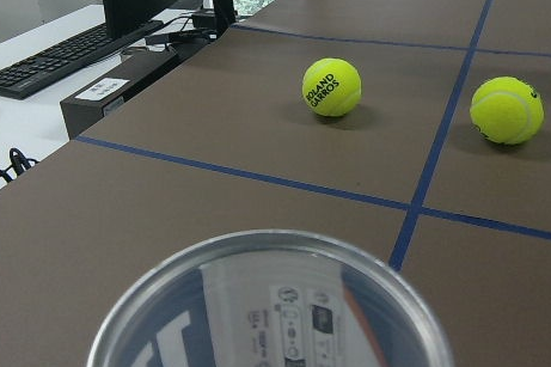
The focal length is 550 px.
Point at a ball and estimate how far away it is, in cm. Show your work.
Pixel: (506, 106)
Edge pixels: (506, 77), (506, 144)
Apparent span = 144 - 77 = 67 px
Physical span: about 6.7 cm
Depth = focal length * physical span / apparent span = 550 * 6.7 / 67 = 55.0 cm
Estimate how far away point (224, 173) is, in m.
0.566
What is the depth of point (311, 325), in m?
0.160
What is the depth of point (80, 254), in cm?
47.5
